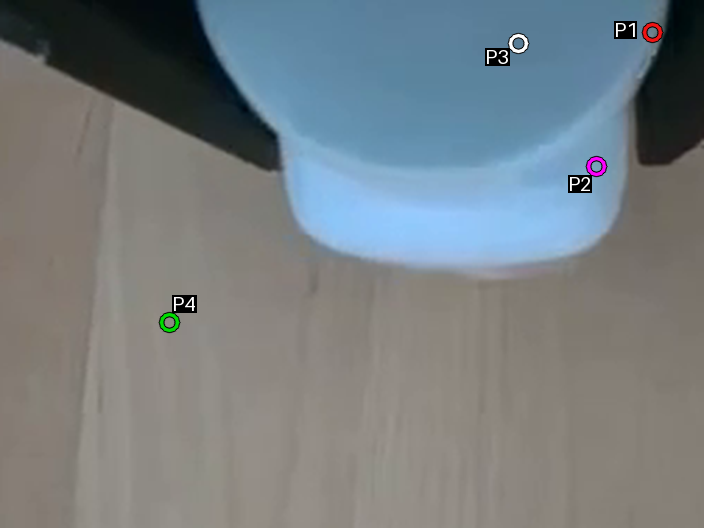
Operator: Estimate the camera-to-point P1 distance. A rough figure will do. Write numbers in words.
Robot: sixty-eight millimetres
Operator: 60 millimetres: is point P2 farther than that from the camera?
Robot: yes
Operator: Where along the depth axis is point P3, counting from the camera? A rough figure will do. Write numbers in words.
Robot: sixty-nine millimetres
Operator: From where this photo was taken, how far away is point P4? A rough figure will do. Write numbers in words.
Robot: one hundred sixty-two millimetres
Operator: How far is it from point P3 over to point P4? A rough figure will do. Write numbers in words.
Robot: one hundred six millimetres
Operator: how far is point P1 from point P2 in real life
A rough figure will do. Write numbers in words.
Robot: twenty-one millimetres
